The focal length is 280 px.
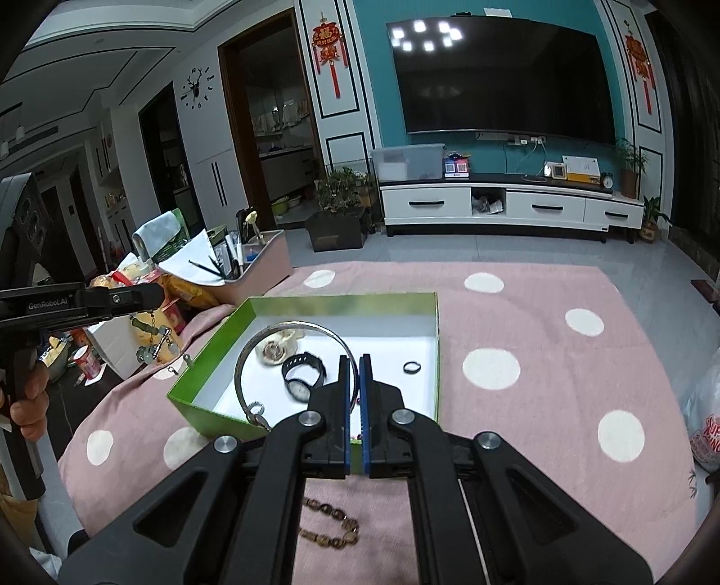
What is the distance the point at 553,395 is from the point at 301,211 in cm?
326.9

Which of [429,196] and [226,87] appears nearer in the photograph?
[429,196]

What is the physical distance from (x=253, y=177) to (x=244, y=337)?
2.592 m

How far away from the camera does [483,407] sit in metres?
0.254

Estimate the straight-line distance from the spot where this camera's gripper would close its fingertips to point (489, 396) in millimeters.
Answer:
213

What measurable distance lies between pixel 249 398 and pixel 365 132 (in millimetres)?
2046

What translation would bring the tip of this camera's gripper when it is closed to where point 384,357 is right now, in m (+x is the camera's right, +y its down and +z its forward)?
(0.036, 0.047, 0.218)

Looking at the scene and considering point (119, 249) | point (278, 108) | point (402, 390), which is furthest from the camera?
point (278, 108)

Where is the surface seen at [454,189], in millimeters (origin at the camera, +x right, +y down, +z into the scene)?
(627, -656, 1598)

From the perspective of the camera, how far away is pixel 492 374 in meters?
0.288

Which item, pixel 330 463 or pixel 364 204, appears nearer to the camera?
pixel 330 463

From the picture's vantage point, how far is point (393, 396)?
9.5 centimetres

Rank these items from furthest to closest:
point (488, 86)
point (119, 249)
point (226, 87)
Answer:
point (119, 249) → point (226, 87) → point (488, 86)

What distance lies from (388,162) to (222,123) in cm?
178.7

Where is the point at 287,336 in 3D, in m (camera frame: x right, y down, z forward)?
(-0.098, 0.063, 0.386)

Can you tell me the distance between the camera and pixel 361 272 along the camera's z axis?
56.0 centimetres

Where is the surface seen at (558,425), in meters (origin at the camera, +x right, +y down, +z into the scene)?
(0.209, 0.137, 0.204)

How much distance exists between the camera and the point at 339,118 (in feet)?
6.033

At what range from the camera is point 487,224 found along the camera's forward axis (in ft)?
5.433

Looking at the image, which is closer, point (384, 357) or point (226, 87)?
point (384, 357)

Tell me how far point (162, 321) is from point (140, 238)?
0.263m

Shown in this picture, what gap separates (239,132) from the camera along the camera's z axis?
7.197 ft

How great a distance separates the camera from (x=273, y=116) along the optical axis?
3487mm

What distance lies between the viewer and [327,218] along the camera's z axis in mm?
1805

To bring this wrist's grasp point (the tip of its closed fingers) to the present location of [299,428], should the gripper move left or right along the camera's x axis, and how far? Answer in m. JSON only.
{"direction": "left", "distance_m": 0.018}

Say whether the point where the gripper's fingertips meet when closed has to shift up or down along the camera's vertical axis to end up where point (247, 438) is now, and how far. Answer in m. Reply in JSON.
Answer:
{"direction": "down", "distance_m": 0.101}

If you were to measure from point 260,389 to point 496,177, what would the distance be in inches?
74.84
